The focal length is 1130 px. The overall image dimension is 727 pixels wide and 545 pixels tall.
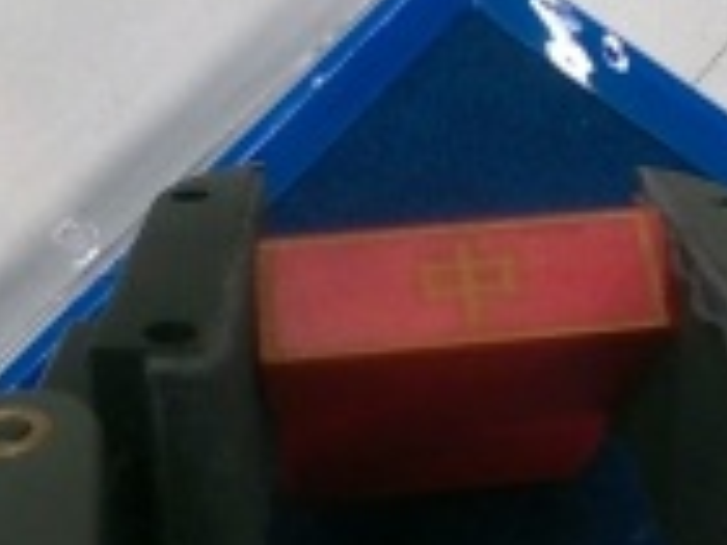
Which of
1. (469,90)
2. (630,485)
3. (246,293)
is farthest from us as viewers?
(469,90)

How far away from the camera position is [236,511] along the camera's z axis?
0.084 m

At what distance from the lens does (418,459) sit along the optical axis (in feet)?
0.387

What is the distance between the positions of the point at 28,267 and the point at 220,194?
0.058m

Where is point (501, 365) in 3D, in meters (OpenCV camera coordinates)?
(0.012, 0.008, 0.097)

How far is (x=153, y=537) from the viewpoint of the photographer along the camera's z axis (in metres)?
0.081

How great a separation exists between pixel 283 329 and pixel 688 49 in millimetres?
101

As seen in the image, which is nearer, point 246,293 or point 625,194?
point 246,293

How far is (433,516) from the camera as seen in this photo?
4.88 inches

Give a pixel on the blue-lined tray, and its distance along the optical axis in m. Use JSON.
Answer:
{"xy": [454, 90], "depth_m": 0.147}

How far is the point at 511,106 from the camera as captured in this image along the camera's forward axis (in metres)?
0.147

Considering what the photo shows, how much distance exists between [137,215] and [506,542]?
0.068 meters

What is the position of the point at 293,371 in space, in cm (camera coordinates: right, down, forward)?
(-0.6, 0.8, 9.4)

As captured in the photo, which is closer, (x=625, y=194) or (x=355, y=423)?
(x=355, y=423)

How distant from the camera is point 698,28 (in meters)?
0.171

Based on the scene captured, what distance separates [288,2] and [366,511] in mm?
82

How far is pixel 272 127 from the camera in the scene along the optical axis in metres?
0.140

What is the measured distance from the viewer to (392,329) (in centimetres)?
9.4
